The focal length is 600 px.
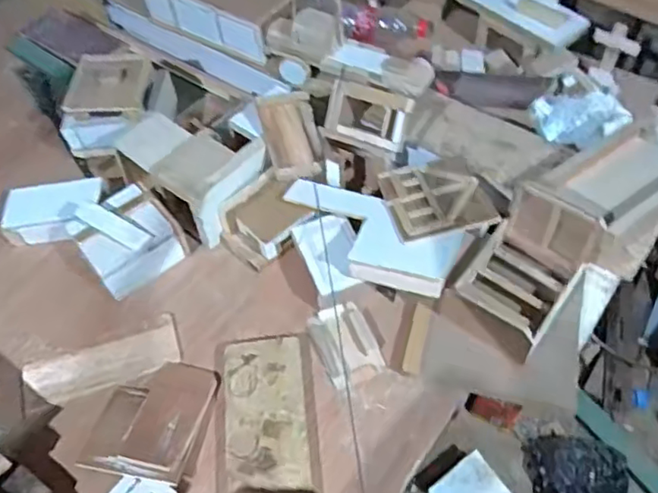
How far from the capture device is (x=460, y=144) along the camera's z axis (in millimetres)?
880

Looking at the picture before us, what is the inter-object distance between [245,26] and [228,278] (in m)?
0.454

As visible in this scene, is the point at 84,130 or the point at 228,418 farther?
the point at 84,130

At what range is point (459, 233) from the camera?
0.758m

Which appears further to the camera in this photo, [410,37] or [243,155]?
[410,37]

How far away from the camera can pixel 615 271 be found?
77.6 cm

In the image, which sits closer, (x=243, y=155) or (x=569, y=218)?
(x=569, y=218)

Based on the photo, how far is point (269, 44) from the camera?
38.51 inches

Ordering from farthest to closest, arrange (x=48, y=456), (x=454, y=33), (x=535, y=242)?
(x=454, y=33)
(x=535, y=242)
(x=48, y=456)

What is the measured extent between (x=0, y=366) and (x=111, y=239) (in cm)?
21.1

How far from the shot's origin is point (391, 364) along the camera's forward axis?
761mm

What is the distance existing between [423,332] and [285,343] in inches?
6.89

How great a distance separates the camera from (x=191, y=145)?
86.2 cm

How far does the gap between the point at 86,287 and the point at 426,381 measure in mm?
485

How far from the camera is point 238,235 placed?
0.875 meters

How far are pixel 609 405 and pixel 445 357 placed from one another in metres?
0.930

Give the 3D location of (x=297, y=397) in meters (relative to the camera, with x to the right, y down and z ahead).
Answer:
(-0.038, 0.180, 0.722)

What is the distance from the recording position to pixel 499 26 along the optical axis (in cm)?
107.8

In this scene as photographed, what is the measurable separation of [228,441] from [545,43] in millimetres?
826

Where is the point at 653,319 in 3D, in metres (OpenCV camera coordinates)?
(0.846, 0.191, 1.543)

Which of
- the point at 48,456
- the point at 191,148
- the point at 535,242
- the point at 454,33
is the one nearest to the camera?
the point at 48,456

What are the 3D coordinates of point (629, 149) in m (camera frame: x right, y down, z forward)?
(0.423, -0.136, 0.835)

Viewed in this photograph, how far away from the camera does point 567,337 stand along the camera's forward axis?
0.764m
